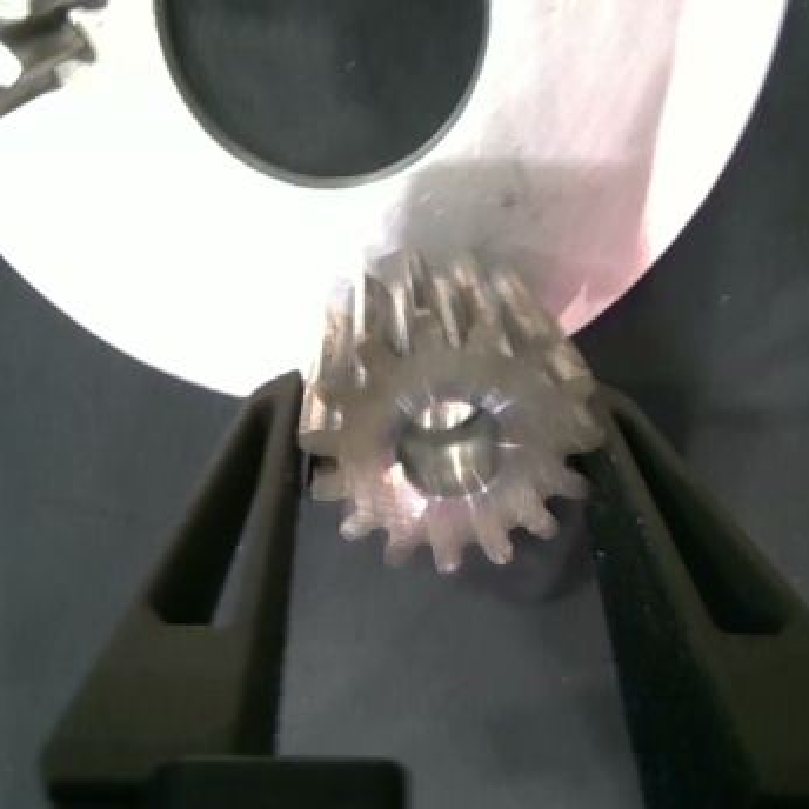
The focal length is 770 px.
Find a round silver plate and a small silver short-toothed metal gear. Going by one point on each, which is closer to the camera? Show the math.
Round silver plate: at (189, 250), depth ≈ 13.9 cm
Small silver short-toothed metal gear: at (450, 422), depth ≈ 11.1 cm
Compare the depths: 11.1 < 13.9
Closer: small silver short-toothed metal gear
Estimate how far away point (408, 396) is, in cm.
10.3
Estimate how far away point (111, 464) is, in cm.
17.2
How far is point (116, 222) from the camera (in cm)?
13.6
